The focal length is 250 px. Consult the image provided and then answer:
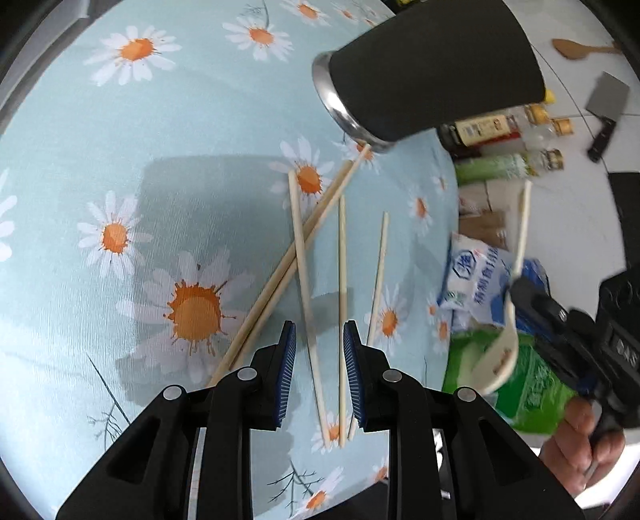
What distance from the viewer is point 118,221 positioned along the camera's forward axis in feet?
0.262

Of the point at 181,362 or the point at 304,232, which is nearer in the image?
the point at 181,362

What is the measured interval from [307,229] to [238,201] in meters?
0.047

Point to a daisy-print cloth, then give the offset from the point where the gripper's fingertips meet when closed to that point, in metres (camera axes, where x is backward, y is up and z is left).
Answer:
(119,248), offset (0.050, 0.043, 0.088)

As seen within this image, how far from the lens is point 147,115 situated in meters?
0.084

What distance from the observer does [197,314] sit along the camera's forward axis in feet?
0.345

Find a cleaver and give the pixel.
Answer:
(605, 107)

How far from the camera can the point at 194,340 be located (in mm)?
103

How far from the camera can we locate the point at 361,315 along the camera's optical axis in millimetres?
181

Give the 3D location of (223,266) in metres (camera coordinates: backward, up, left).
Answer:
(-0.115, 0.001, 0.048)

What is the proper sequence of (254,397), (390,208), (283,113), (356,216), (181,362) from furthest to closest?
(390,208), (356,216), (283,113), (181,362), (254,397)

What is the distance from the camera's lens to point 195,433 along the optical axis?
0.197 feet

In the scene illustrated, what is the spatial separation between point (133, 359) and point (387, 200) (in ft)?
0.713

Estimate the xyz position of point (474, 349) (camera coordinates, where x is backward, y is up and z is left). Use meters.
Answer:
(-0.290, -0.117, -0.217)

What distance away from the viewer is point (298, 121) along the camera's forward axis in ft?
0.485

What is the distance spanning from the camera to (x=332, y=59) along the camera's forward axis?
0.504 ft

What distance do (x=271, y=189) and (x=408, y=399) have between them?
12.3cm

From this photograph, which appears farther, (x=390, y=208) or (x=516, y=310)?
(x=390, y=208)

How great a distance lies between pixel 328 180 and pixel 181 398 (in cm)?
15.3
